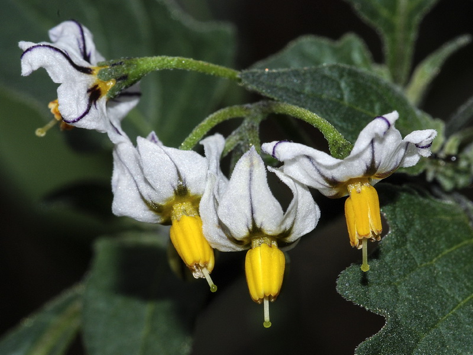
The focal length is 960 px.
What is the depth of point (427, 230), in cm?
6.2
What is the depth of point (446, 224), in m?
0.064
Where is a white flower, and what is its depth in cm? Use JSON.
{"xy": [256, 222], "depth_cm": 5.7}
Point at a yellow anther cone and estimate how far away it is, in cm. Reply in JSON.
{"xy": [192, 244], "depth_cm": 5.8}
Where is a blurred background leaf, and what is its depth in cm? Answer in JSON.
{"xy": [320, 53], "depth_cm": 8.0}
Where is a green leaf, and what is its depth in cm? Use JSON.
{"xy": [338, 96], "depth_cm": 6.3}
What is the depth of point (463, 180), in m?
0.068
